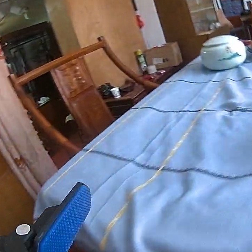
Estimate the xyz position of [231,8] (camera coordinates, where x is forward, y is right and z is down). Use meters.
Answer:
(4.256, 2.436, -2.912)

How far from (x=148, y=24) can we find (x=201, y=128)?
2.61 meters

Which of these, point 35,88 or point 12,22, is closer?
point 12,22

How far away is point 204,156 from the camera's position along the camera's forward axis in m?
0.27

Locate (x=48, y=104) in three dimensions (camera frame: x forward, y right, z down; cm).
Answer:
(327.9, -125.1, -32.3)

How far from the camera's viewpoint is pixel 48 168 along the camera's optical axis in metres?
1.71

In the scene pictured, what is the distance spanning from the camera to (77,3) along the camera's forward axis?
1900 mm

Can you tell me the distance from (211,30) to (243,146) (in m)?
2.78

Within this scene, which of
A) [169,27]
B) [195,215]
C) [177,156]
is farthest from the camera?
[169,27]

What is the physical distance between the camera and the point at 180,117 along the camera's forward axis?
39.5 cm

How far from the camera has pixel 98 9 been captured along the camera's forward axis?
2.10m

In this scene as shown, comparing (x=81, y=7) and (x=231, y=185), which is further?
(x=81, y=7)

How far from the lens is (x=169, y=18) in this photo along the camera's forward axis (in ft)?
7.78

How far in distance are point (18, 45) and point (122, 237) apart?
13.430 feet

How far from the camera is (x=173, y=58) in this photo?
7.663 ft

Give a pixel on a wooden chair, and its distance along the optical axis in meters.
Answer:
(66,95), 0.913 meters

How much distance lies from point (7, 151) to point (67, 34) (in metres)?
1.25

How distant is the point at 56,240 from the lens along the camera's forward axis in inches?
3.15
